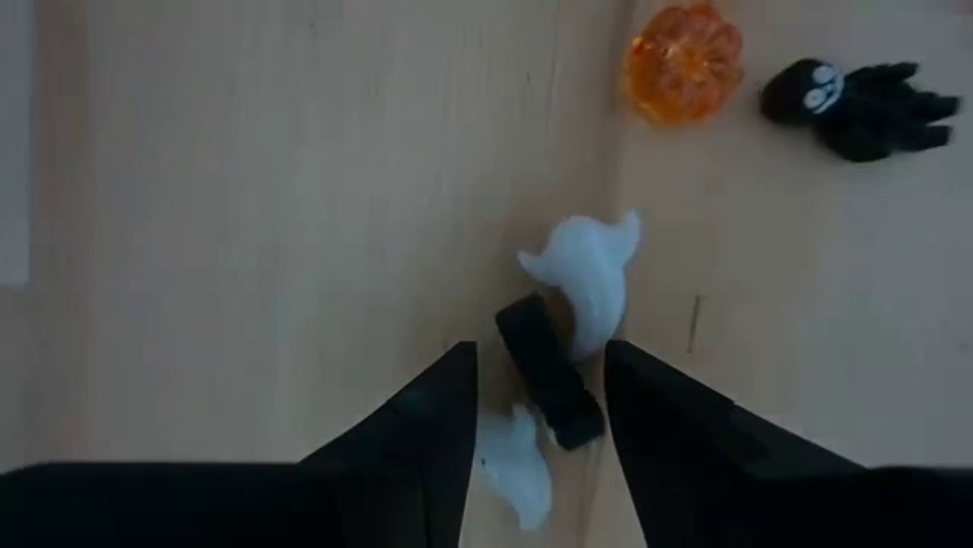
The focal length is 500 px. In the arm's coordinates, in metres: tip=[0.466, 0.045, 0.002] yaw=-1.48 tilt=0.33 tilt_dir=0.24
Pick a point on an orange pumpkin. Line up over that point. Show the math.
Orange pumpkin: pixel (681, 61)
Going straight down, the gripper lands at: (537, 360)
Error right in the image: about 0.029 m
Error up in the image: about 0.063 m
Image right, in the arm's axes = (cos(yaw), sin(yaw)) = (cos(-1.48), sin(-1.48)) = (0.091, -0.996)
Image up, in the arm's axes = (-sin(yaw), cos(yaw)) = (0.996, 0.091)
Move = error right * image right + error up * image up = 0.029 * (0.091, -0.996) + 0.063 * (0.996, 0.091) = (0.065, -0.023) m
New position = tip + move = (0.466, 0.045) + (0.065, -0.023) = (0.531, 0.022) m
Length of the move = sqrt(0.065^2 + (-0.023)^2) = 0.069 m
Lined up before moving (within 0.02 m)? 0.069 >= 0.02, so no
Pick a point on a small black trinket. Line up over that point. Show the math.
Small black trinket: pixel (549, 373)
Going straight down, the gripper lands at: (537, 360)
Error right in the image: about 0.003 m
Error up in the image: about -0.001 m
Image right, in the arm's axes = (cos(yaw), sin(yaw)) = (cos(-1.48), sin(-1.48)) = (0.091, -0.996)
Image up, in the arm's axes = (-sin(yaw), cos(yaw)) = (0.996, 0.091)
Move = error right * image right + error up * image up = 0.003 * (0.091, -0.996) + (-0.001) * (0.996, 0.091) = (-0.001, -0.003) m
New position = tip + move = (0.466, 0.045) + (-0.001, -0.003) = (0.465, 0.042) m
Length of the move = sqrt((-0.001)^2 + (-0.003)^2) = 0.003 m
Lined up before moving (within 0.02 m)? 0.003 < 0.02, so yes
